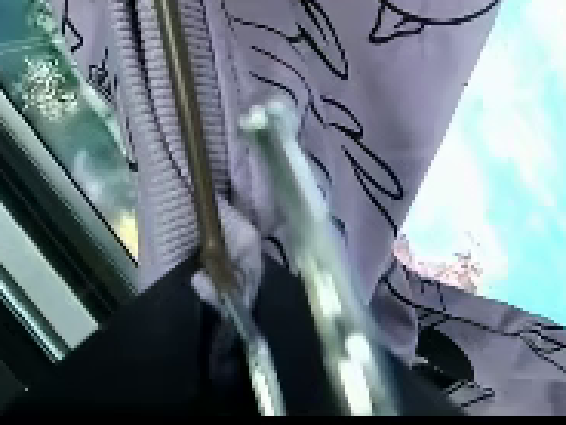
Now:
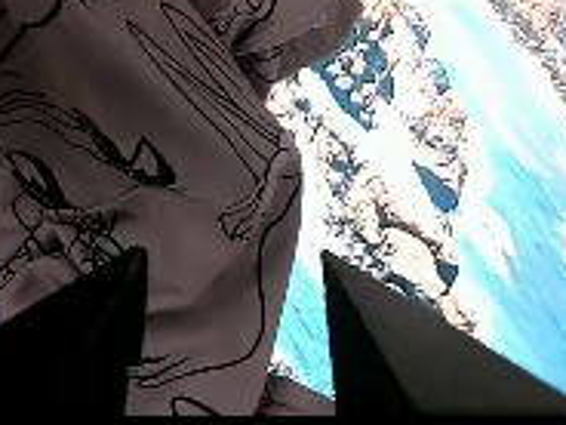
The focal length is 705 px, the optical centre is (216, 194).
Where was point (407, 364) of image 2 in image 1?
on the gripper
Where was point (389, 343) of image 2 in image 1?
on the gripper
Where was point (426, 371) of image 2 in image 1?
on the gripper
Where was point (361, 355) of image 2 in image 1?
on the gripper
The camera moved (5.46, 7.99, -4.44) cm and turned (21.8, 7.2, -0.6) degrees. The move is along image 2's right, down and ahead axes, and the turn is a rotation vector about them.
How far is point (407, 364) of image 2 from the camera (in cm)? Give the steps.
In image 1: it moves with the camera, so can't triangulate
Depth ≈ 10.7 cm
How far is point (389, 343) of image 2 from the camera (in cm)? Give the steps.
In image 1: it moves with the camera, so can't triangulate
Depth ≈ 11.4 cm
